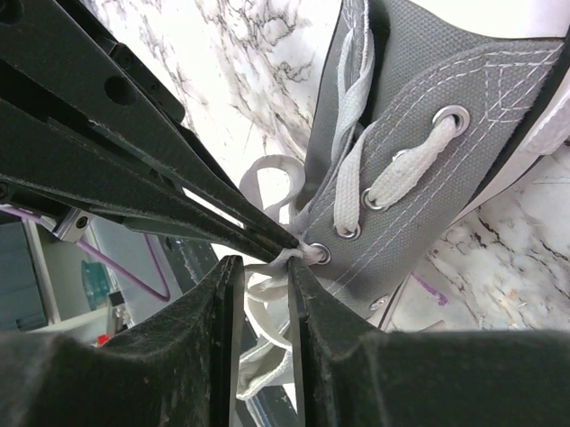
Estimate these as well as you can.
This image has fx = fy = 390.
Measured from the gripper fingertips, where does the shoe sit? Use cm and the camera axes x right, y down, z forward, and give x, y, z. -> (5.3, -5.4, -4.9)
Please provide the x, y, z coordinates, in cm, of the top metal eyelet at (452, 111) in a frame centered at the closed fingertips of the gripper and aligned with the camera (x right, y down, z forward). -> (5.2, -4.6, -4.5)
